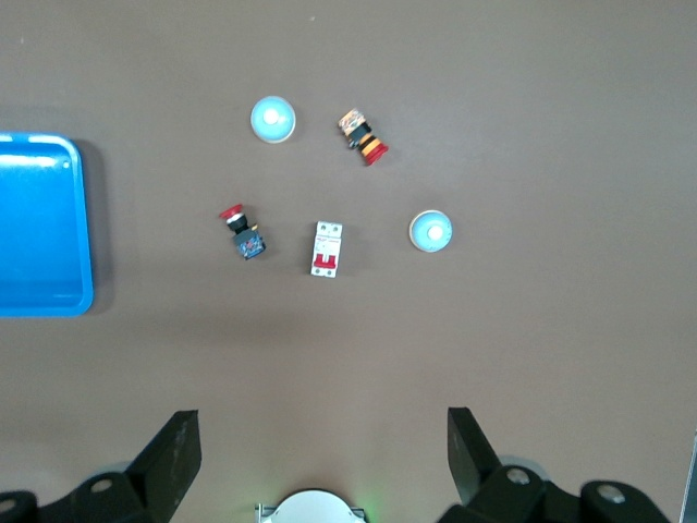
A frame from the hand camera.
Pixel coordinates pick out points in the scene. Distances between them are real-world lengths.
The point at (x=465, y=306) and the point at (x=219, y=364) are 41 centimetres apart.
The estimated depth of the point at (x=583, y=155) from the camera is 64 centimetres.
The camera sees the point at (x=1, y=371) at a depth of 66 centimetres.
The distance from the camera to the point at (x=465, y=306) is 68 centimetres.
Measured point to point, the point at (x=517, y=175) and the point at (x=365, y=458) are 52 centimetres apart.
